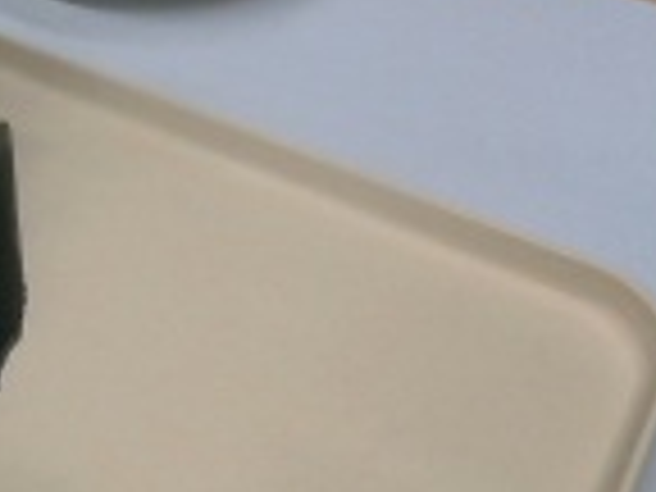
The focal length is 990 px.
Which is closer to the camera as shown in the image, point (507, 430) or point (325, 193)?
point (507, 430)

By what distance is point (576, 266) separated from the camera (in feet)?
1.026

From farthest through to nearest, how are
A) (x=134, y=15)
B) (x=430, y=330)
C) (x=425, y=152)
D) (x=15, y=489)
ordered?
(x=134, y=15)
(x=425, y=152)
(x=430, y=330)
(x=15, y=489)

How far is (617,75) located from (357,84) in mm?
114

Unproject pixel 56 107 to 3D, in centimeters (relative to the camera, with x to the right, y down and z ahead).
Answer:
(-10.7, -5.5, 38.4)

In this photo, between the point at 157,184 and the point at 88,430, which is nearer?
the point at 88,430

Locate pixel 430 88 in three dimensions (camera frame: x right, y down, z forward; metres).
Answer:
(0.043, -0.066, 0.411)

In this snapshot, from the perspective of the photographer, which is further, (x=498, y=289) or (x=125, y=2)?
(x=125, y=2)

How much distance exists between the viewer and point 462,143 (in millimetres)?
382

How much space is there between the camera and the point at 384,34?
1.461 feet

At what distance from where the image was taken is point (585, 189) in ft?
1.193

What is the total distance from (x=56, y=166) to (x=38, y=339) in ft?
0.279

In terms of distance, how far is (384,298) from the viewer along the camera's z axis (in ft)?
1.027

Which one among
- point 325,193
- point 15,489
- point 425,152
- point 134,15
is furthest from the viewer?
point 134,15

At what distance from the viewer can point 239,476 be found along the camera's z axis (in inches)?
10.29

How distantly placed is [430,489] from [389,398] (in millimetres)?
31

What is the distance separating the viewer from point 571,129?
392 mm

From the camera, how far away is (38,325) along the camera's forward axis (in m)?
0.298

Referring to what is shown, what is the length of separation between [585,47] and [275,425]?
0.834ft

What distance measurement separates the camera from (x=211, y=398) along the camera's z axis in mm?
280

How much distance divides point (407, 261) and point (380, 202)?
0.99 inches

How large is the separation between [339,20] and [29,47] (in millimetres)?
142

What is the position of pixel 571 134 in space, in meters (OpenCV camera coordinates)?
(0.096, -0.044, 0.390)
